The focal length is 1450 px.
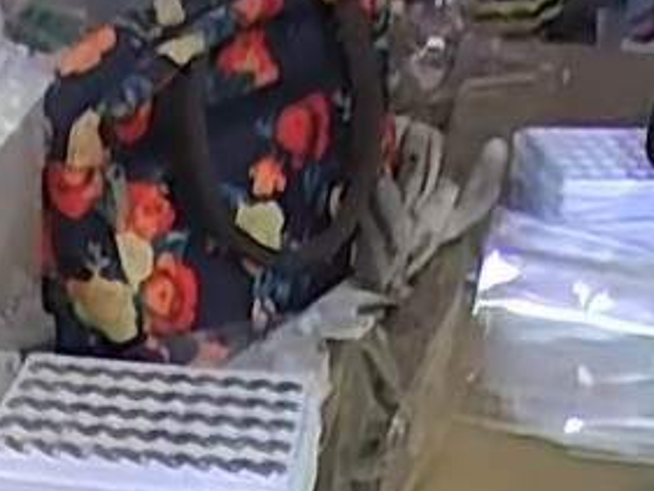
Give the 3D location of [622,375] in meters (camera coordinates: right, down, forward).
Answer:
(0.129, 0.057, 0.637)

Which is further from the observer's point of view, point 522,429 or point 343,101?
point 343,101

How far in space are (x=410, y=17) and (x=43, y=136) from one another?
502 millimetres

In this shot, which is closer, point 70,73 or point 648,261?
point 70,73

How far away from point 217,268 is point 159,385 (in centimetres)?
9.1

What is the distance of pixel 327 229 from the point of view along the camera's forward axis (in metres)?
0.73

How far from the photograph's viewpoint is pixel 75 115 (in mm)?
598

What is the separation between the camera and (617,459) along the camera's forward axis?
567mm

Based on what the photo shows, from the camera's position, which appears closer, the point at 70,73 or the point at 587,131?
the point at 70,73

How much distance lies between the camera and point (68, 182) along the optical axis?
601mm

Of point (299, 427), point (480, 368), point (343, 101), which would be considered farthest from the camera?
point (343, 101)

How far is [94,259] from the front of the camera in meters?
0.62

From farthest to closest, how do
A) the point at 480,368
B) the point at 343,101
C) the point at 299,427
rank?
1. the point at 343,101
2. the point at 480,368
3. the point at 299,427

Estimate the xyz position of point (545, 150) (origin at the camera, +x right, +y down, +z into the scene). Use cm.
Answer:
(11.9, -5.2, 79.8)

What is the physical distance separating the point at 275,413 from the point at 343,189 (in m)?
0.20

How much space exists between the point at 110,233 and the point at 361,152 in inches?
6.27

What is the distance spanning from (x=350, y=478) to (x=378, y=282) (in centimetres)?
16.2

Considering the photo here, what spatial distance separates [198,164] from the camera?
655mm

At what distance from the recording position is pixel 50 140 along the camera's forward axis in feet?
2.01

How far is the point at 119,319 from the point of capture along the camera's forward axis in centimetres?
62.6

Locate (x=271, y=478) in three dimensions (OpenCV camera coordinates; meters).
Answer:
(-0.021, 0.086, 0.528)

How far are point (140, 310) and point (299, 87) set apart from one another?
0.599 feet

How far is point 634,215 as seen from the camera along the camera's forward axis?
29.33 inches
